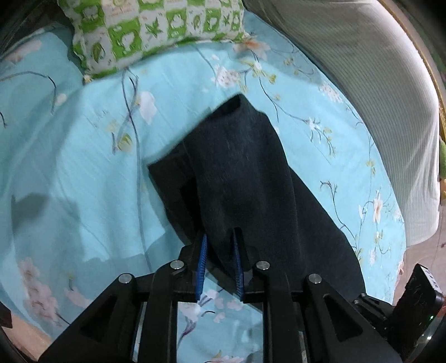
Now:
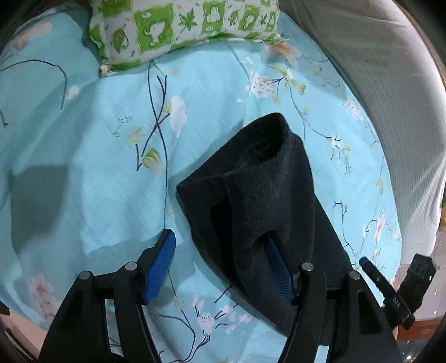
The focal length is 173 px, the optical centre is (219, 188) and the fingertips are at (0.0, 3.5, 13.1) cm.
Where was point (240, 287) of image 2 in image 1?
[221, 267]
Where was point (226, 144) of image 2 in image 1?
[194, 129]
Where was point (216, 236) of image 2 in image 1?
[186, 208]
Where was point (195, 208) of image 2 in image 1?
[166, 185]
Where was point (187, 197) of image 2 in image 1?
[157, 175]
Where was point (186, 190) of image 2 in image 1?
[156, 168]
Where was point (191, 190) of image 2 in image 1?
[161, 167]
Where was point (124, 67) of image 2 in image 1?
[103, 75]
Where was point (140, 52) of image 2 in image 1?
[116, 60]
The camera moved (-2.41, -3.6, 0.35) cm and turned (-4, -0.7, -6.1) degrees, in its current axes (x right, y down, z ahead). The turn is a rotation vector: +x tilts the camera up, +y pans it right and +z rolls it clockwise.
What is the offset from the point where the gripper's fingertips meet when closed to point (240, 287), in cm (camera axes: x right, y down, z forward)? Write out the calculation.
In image 1: (221, 267)
Lens distortion: too large to triangulate
Depth by eye ≈ 14.7 cm
Right of the camera ≈ 2.0 cm
Down from the camera ≈ 9.6 cm
Offset = (right, down, depth) - fingertips = (2.0, 9.6, 14.7) - (0.0, 3.5, 13.1) = (2.0, 6.1, 1.6) cm
Is that point where the fingertips would close? no
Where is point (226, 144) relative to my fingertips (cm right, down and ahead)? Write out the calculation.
In image 1: (194, 129)
Lens distortion: too large to triangulate
Depth by eye ≈ 15.6 cm
Right of the camera = (x - centre x) × depth / focal length = (226 - 219) × 15.6 / 173 = 0.6 cm
Down from the camera = (y - centre y) × depth / focal length = (144 - 188) × 15.6 / 173 = -4.0 cm
Offset = (right, down, depth) - fingertips = (0.6, -4.0, 15.6) - (0.0, 3.5, 13.1) = (0.6, -7.5, 2.5) cm
Is that point where the fingertips would close? no
